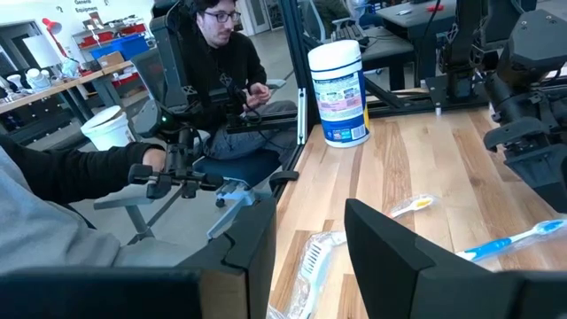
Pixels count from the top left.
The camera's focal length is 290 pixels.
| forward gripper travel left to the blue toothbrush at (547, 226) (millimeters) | 204 |
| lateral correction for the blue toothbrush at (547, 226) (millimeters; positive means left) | -313 |
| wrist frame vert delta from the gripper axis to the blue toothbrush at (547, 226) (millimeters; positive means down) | +143 |
